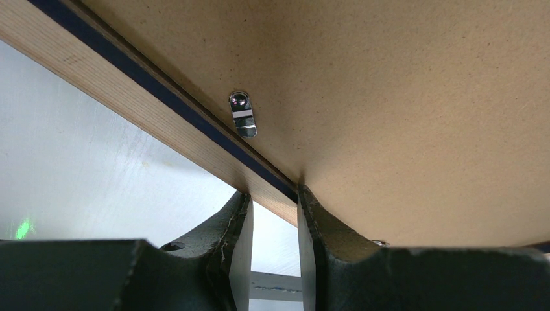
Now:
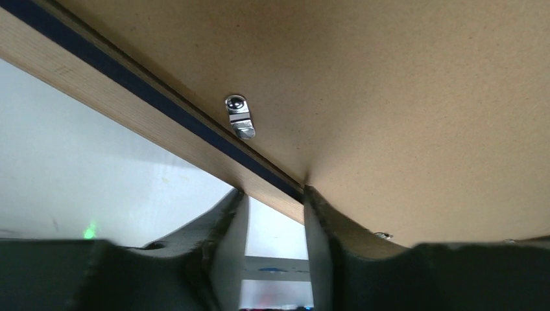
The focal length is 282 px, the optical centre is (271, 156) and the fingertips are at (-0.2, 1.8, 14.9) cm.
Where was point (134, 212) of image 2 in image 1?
[95, 205]
